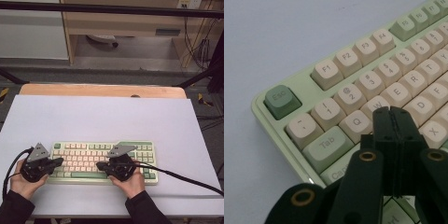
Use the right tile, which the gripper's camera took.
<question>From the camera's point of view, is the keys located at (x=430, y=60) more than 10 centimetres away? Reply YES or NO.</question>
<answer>YES</answer>
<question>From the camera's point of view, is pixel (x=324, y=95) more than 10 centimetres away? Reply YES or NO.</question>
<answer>YES</answer>
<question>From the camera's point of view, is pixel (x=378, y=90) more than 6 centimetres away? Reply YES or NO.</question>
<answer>YES</answer>
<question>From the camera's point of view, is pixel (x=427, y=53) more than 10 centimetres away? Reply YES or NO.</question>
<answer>YES</answer>
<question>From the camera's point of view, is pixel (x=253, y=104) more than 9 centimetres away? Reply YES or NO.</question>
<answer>YES</answer>
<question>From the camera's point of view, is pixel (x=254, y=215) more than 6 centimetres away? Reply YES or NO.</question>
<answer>YES</answer>
